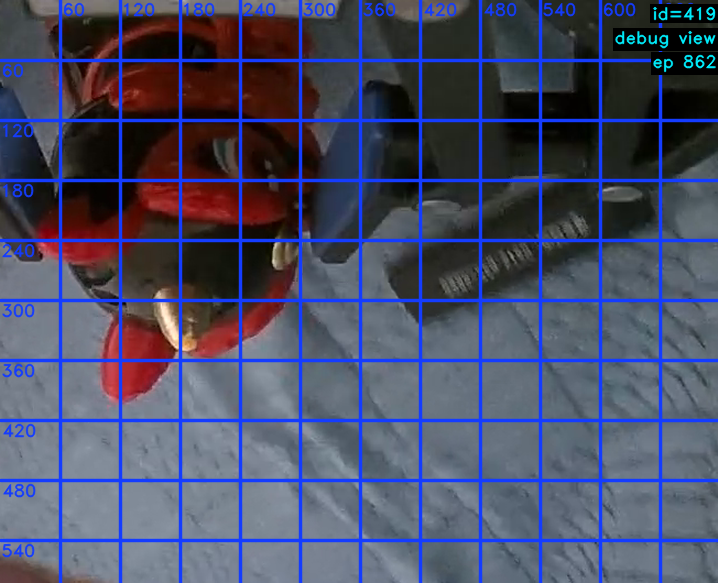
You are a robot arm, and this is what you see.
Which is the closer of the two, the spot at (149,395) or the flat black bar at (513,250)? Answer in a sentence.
The flat black bar at (513,250) is nearer.

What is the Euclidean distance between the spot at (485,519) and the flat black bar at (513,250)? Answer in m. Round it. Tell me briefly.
Straight line: 0.12 m.

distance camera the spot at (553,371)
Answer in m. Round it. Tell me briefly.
Around 0.27 m.

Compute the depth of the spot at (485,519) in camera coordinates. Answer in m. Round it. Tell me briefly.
About 0.31 m.

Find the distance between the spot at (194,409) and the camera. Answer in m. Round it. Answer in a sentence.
That's 0.30 m.

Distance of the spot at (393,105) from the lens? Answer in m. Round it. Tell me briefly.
Around 0.10 m.

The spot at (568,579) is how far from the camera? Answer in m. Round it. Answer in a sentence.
That's 0.31 m.

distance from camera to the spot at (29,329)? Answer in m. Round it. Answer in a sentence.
That's 0.29 m.

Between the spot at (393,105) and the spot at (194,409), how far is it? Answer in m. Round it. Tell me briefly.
roughly 0.22 m

